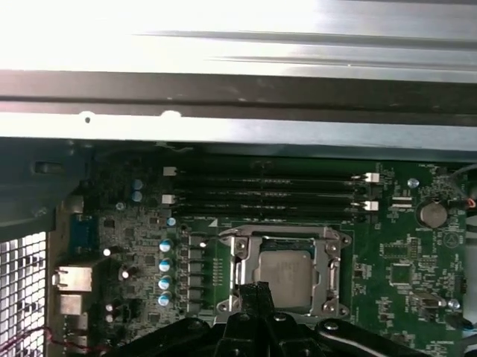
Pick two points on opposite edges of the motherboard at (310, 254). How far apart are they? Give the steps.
Real size ≈ 30.3 cm
Edge pixels: (73, 246), (463, 260)
Size in pixels = √((463 − 73)² + (260 − 246)²) = 390 px
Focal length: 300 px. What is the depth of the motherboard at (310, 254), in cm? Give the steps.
Depth = focal length × real size / size in pixels = 300 × 30.3 / 390 = 23.3 cm
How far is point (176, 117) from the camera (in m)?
0.08
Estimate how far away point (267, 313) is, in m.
0.12
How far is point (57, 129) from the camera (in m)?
0.08
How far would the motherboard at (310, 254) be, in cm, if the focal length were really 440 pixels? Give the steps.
Depth = focal length × real size / size in pixels = 440 × 30.3 / 390 = 34.2 cm
